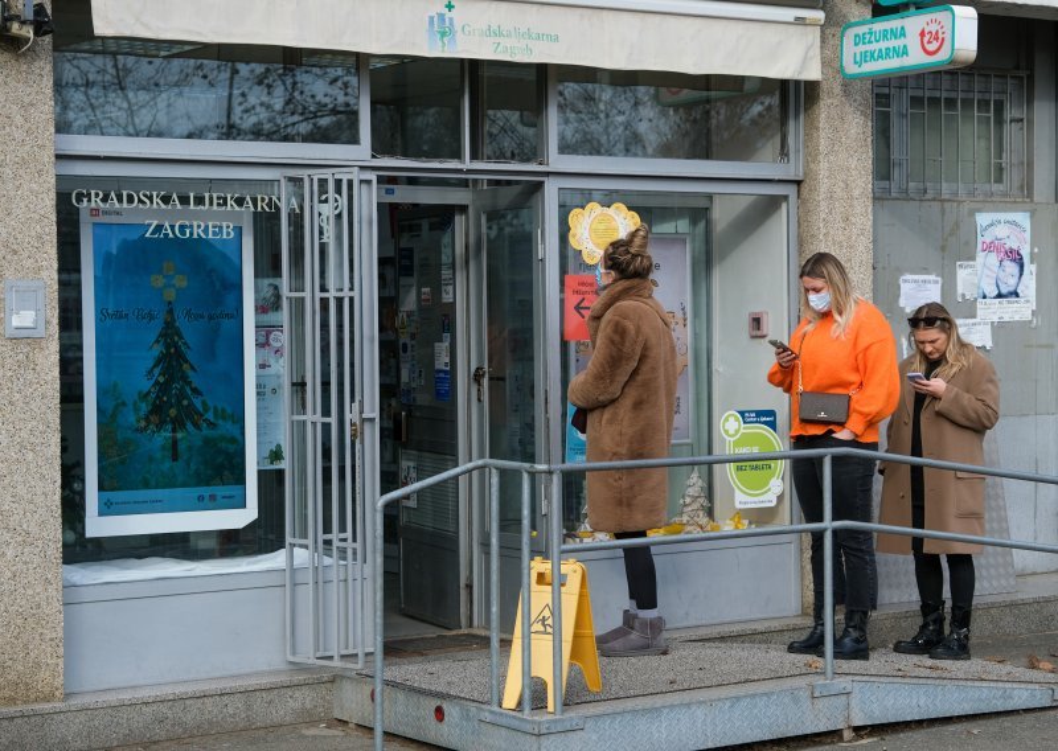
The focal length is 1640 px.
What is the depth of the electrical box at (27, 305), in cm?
658.6
